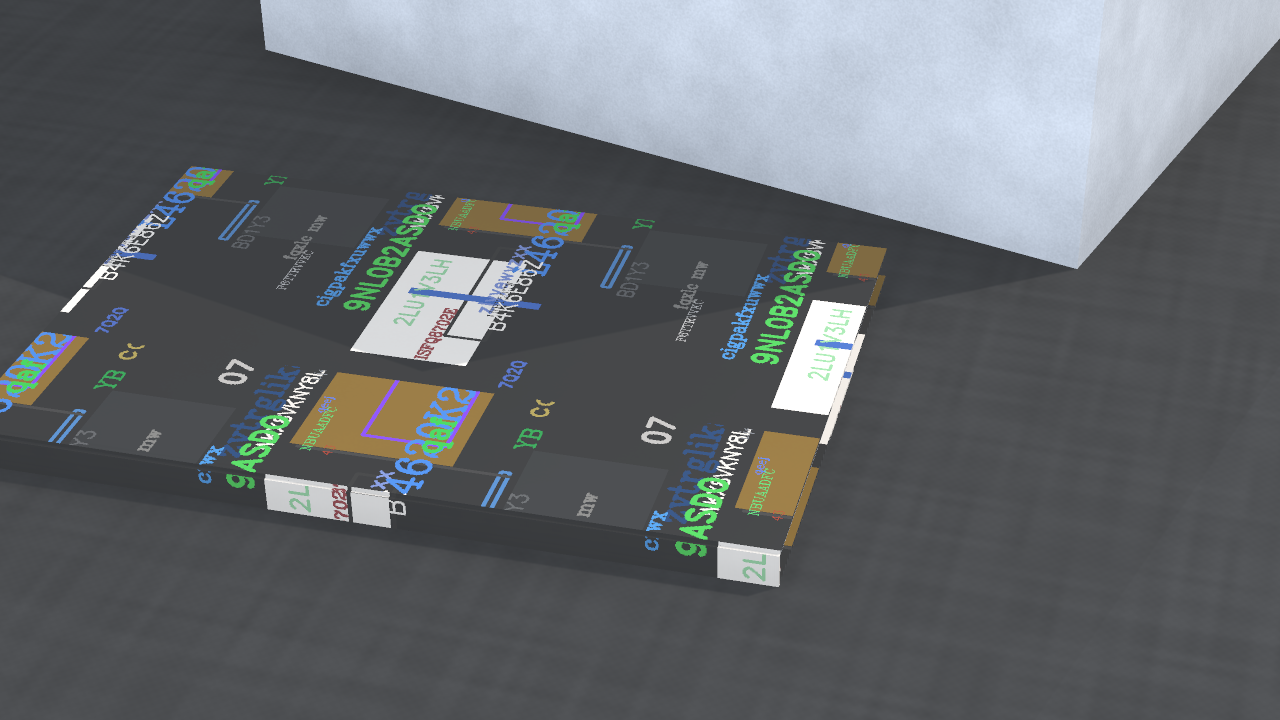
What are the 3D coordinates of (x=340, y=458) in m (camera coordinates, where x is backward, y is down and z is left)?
(-0.585, 0.025, 0.075)

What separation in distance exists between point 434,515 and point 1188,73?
29.5cm

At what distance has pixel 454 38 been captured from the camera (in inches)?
30.02

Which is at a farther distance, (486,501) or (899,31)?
(899,31)

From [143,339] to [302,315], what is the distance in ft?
0.142

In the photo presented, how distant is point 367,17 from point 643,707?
33.5cm

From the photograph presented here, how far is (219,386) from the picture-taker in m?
0.613

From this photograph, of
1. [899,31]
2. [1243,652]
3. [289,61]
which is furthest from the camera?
[289,61]

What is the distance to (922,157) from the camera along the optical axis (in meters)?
0.688

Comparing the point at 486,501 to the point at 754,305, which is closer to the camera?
the point at 486,501

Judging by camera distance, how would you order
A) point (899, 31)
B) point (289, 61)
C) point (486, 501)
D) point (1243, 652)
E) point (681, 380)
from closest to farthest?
point (1243, 652)
point (486, 501)
point (681, 380)
point (899, 31)
point (289, 61)

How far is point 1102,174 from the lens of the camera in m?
0.674

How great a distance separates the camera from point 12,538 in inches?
22.65

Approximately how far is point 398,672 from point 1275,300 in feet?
0.927

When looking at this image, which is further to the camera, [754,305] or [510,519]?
[754,305]

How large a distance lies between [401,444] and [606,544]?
0.063 meters

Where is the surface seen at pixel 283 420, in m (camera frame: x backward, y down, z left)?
(-0.599, 0.015, 0.091)

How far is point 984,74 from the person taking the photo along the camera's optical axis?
0.663 meters

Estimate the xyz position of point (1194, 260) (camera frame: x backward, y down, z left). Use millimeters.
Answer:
(-681, -29, -161)

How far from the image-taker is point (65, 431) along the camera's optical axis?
1.956 feet

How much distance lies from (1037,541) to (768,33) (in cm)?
19.9

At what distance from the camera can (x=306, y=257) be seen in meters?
0.669

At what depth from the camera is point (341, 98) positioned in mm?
778
